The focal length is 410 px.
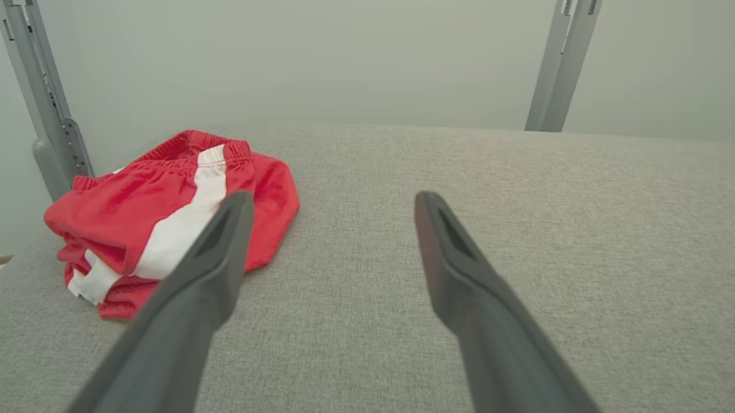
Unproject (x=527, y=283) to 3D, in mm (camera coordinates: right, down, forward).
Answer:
(106, 51, 290)

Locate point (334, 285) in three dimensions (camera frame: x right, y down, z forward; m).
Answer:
(-0.022, 0.053, 0.277)

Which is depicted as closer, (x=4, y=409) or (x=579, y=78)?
(x=4, y=409)

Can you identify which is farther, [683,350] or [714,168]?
[714,168]

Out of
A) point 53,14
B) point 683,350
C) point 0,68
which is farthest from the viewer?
point 53,14

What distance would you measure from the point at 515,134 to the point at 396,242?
27.8 cm

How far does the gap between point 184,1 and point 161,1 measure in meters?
0.045

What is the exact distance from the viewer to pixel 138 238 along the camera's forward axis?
224 millimetres

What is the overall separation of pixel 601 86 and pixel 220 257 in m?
0.884

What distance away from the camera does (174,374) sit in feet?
0.211

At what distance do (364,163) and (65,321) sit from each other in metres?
0.286

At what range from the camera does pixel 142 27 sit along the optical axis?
2.305 ft

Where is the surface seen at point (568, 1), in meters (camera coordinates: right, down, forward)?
(0.343, -0.352, 0.713)

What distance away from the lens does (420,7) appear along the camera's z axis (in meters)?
0.709

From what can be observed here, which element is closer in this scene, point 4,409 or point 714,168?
point 4,409

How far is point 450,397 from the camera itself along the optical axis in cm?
22.6

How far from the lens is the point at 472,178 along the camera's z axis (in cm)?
39.9

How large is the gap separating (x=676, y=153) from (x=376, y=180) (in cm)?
35.0

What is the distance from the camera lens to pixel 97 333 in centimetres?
23.5

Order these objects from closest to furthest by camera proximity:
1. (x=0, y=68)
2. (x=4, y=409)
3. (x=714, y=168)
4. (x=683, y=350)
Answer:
1. (x=4, y=409)
2. (x=683, y=350)
3. (x=714, y=168)
4. (x=0, y=68)

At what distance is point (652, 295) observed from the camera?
0.288 meters

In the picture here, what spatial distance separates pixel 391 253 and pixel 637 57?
724 millimetres

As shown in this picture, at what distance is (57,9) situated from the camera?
26.54 inches
